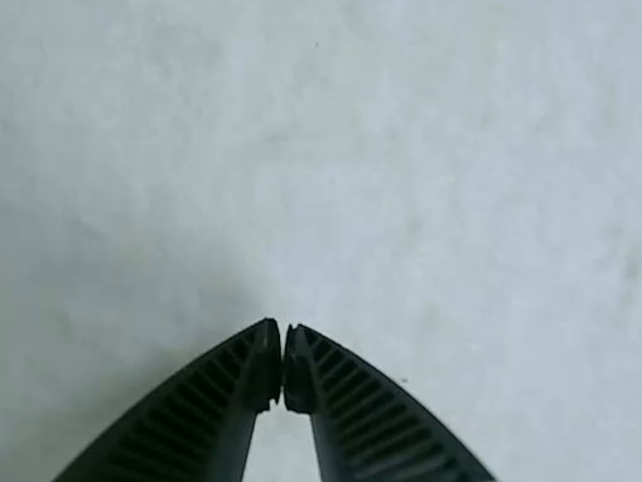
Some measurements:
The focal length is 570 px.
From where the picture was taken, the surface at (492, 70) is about one hundred sixty-eight millimetres away.
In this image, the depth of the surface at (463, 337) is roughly one hundred sixty-nine millimetres.
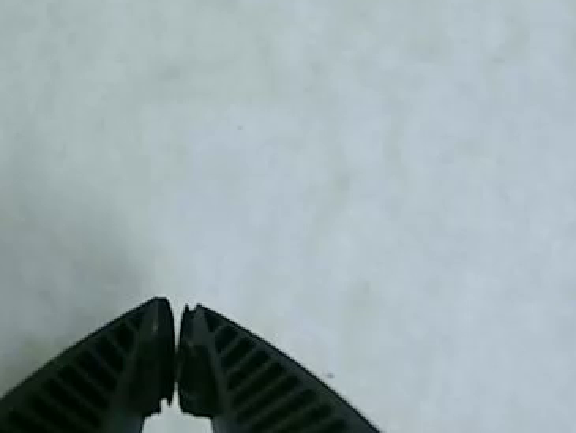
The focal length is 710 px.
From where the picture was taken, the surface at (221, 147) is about one hundred fifty-five millimetres away.
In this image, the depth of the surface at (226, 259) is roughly one hundred fifty-six millimetres.
